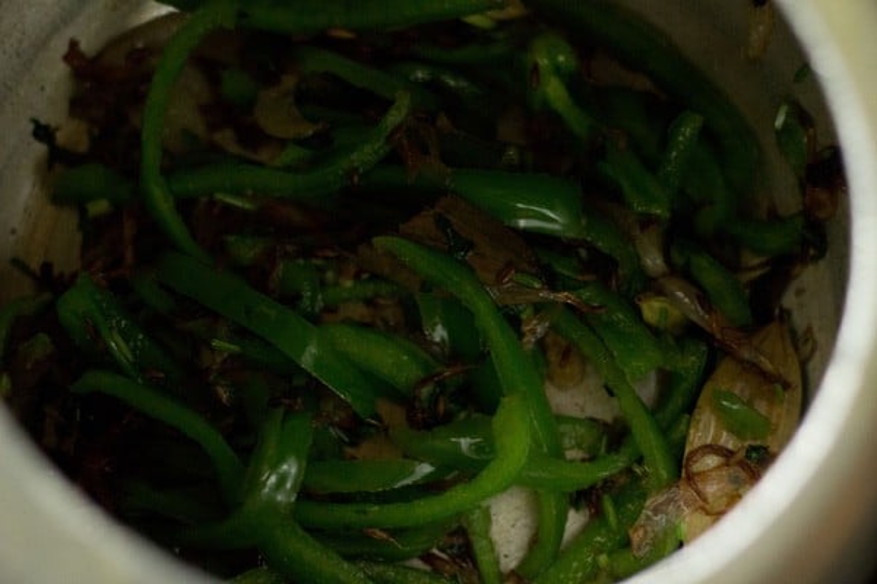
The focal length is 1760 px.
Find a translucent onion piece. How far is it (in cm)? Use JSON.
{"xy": [718, 435], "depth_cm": 32.8}
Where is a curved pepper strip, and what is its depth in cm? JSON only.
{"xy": [505, 368], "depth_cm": 31.4}
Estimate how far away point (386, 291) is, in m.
0.331
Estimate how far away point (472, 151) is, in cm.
33.7
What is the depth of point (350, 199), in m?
0.340
